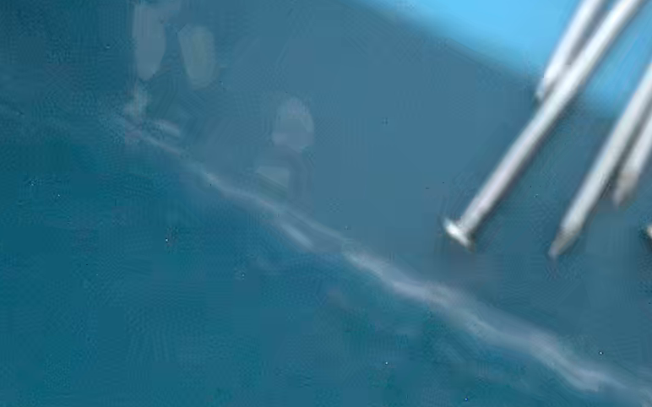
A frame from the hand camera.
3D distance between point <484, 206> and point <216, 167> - 4 centimetres
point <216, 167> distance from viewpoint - 10 centimetres
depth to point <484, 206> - 8 centimetres
